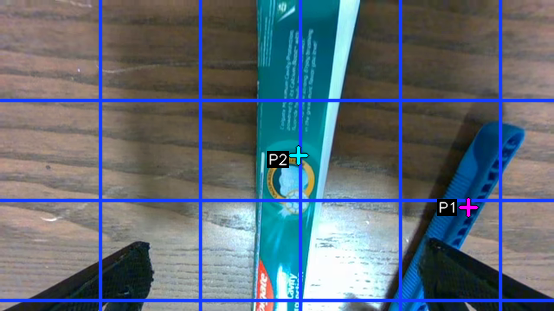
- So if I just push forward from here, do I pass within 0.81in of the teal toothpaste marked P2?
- No.
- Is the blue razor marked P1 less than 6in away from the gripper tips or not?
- Yes.
